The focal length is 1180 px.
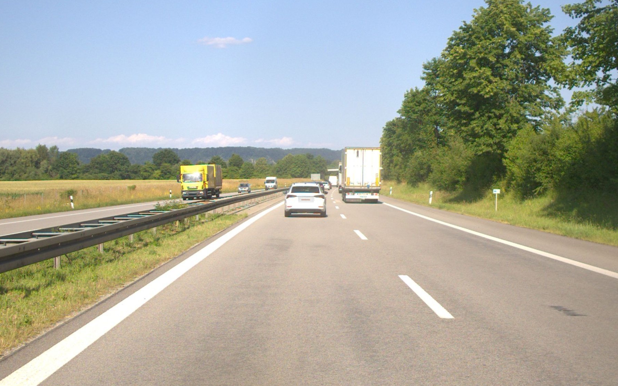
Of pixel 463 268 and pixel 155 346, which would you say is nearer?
pixel 155 346

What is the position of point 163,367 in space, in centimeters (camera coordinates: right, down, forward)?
(-117, 140, 952)

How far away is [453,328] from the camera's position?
12254 mm

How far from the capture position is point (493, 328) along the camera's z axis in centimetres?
1231

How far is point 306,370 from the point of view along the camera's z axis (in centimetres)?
947

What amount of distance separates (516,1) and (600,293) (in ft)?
194

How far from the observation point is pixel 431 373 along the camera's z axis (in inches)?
370

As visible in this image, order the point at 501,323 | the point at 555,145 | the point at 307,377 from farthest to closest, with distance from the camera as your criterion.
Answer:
the point at 555,145 → the point at 501,323 → the point at 307,377

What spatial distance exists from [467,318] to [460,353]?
268 centimetres

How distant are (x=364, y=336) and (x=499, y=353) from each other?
1.61 meters

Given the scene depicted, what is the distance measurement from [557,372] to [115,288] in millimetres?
7908

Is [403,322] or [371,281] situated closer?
[403,322]

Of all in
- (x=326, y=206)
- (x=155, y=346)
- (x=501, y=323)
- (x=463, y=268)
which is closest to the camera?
(x=155, y=346)

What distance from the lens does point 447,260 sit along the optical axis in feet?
75.3

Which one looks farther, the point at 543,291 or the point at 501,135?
the point at 501,135

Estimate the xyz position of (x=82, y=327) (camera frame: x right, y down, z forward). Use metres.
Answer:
(-2.28, 1.35, 11.90)

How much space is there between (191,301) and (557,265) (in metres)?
9.19

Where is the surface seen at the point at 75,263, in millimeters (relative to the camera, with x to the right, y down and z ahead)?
(-3814, 1137, 19237)

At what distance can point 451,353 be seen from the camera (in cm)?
1046

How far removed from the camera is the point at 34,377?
8.94 metres

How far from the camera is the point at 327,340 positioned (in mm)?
11163

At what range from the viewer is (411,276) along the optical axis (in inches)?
740

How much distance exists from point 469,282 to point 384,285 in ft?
5.20
